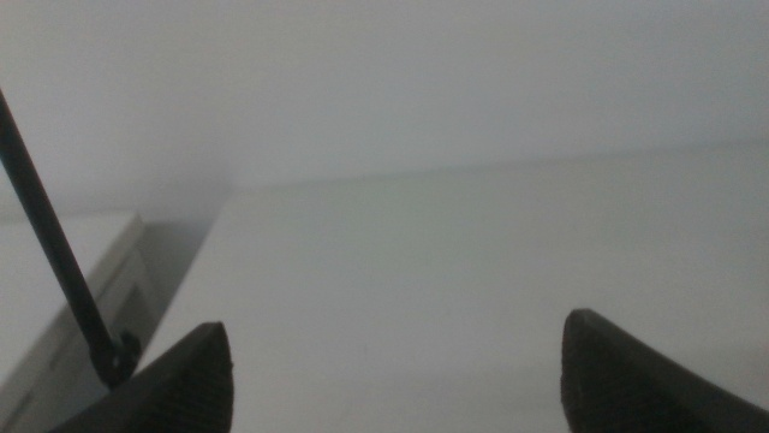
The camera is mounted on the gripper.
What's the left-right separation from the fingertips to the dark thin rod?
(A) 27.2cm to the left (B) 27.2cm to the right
A
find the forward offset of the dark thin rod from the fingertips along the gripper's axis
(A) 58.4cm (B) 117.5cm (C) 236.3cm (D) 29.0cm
D
